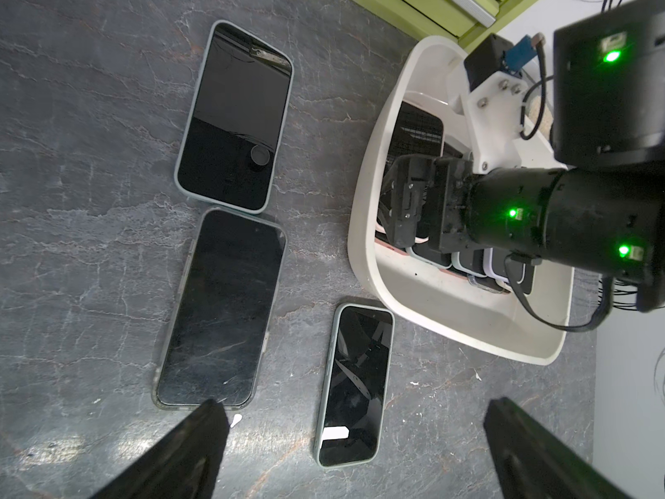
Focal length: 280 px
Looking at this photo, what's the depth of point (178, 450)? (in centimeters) 7.7
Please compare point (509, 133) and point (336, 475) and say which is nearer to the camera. point (509, 133)
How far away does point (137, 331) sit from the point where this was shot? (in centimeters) 22.1
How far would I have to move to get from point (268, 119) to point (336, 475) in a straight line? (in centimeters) 33.6
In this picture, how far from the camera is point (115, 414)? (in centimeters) 21.2
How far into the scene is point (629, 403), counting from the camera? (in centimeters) 54.2
